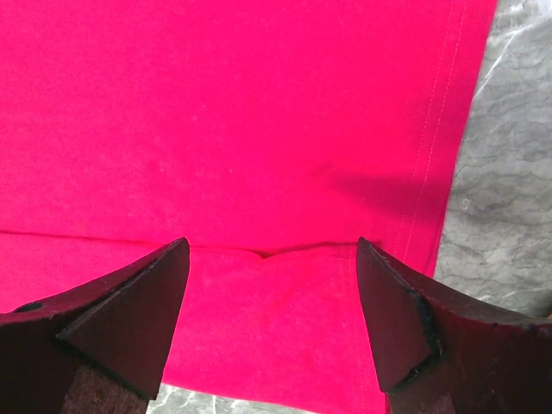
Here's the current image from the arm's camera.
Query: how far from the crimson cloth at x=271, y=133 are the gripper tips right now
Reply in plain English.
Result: Estimated at 0.086 m.
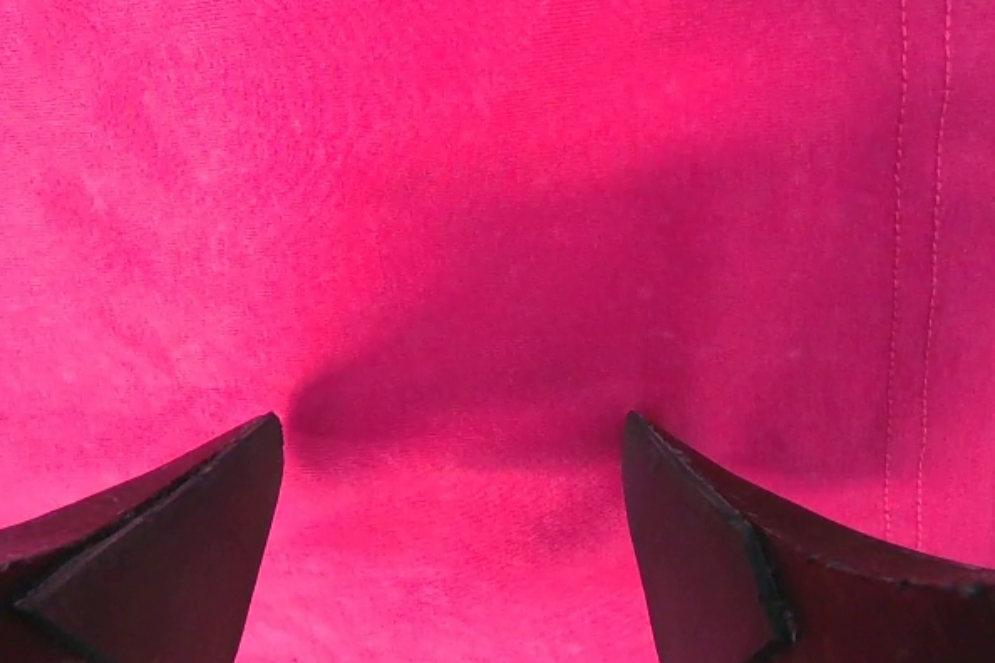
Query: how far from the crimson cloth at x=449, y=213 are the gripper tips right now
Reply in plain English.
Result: Estimated at 0.049 m.
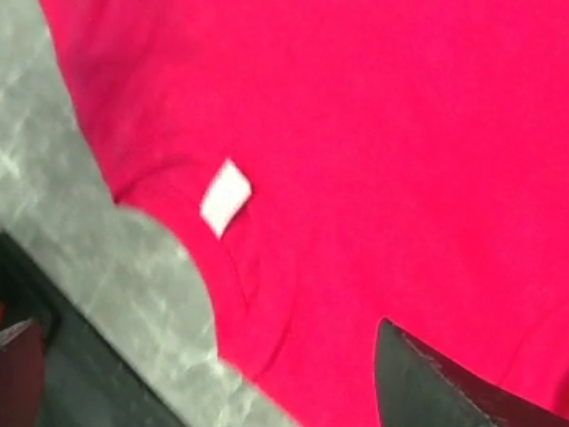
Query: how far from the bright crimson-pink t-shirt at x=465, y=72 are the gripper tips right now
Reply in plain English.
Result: Estimated at 0.241 m.
